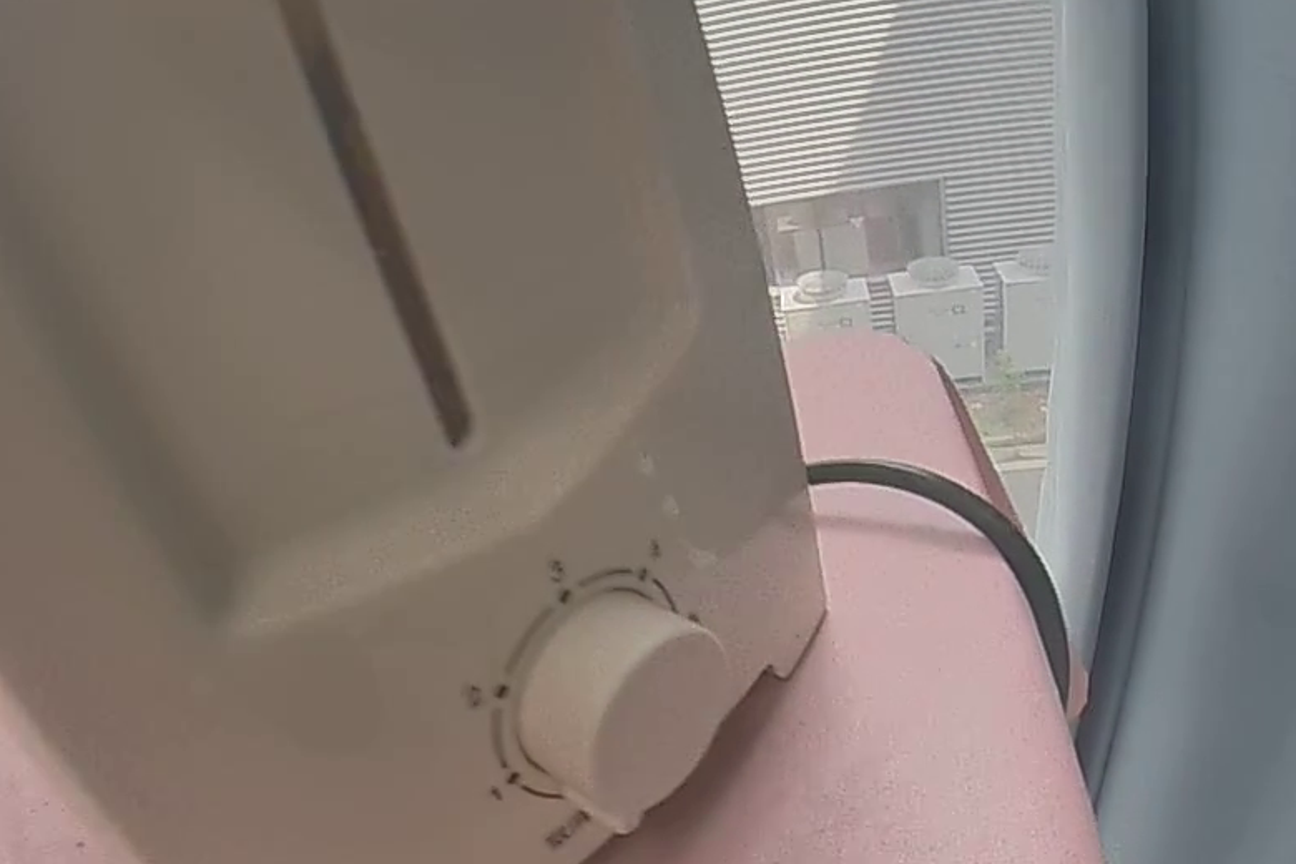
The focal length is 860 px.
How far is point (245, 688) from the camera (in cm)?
8.8
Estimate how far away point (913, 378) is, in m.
0.25
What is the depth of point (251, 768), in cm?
9.0
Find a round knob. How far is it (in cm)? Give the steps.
Position in the image: (613, 708)
Endpoints: (553, 781), (687, 619)
Size in the image = sqrt((687 - 553)**2 + (781 - 619)**2) = 210 px
Actual size ~ 2.7 cm
Depth = focal length * actual size / size in the image = 860 * 2.7 / 210 = 11.1 cm
